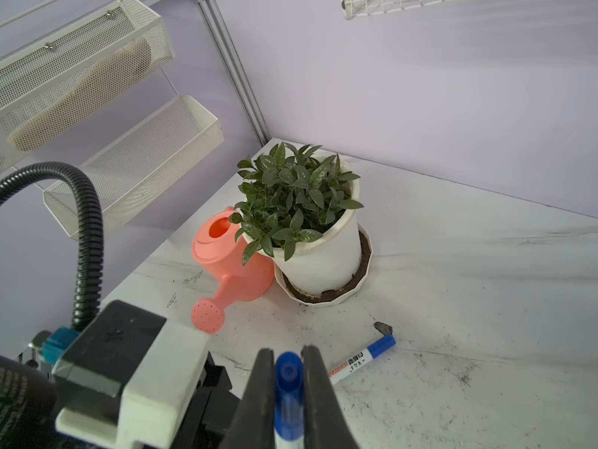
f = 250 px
The camera is separated from the point at [427, 67] by 35 centimeters.
The camera is separated from the point at [244, 328] by 40 centimeters.
The camera is separated from the point at [213, 201] by 65 centimeters.
The camera is separated from the point at [251, 115] by 70 centimeters.
The camera is separated from the point at [64, 391] by 8 centimeters.
The camera is separated from the point at [24, 215] by 45 centimeters.
